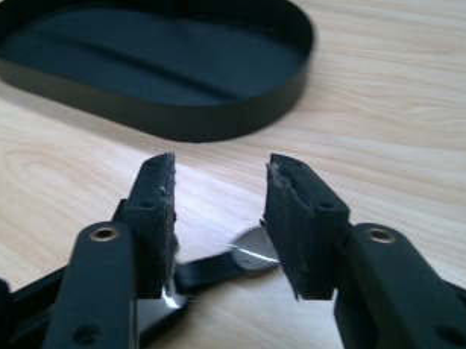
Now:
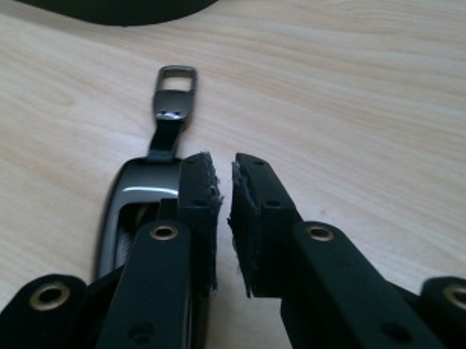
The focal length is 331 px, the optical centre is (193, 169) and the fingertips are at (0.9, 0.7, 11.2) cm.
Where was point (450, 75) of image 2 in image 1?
out of view
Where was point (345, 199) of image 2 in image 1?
out of view
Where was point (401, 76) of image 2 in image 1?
out of view
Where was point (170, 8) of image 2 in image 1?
[242, 122]
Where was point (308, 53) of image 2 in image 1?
[397, 176]
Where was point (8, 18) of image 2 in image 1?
[86, 134]
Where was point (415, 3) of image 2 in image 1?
out of view
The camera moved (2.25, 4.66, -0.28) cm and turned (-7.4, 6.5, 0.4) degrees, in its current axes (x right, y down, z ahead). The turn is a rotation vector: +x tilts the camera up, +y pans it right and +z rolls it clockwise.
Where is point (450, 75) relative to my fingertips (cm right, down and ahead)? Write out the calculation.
Same point in image 1: out of view, so can't triangulate
Depth by eye ≈ 18.0 cm
Right of the camera ≈ 14.1 cm
Down from the camera ≈ -5.2 cm
From the fingertips = (right, down, depth) - fingertips = (14.1, -5.2, 18.0) - (0.9, 0.7, 11.2) = (13.2, -5.9, 6.8) cm
Is that point where the fingertips would close? no
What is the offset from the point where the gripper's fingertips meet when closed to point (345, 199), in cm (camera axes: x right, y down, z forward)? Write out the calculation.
Same point in image 1: out of view, so can't triangulate
Depth by eye ≈ 14.1 cm
Right of the camera = (x - centre x) × depth / focal length = (345 - 193) × 14.1 / 331 = 6.5 cm
Down from the camera = (y - centre y) × depth / focal length = (199 - 169) × 14.1 / 331 = 1.3 cm
From the fingertips = (right, down, depth) - fingertips = (6.5, 1.3, 14.1) - (0.9, 0.7, 11.2) = (5.6, 0.6, 2.9) cm
Is that point where the fingertips would close? no
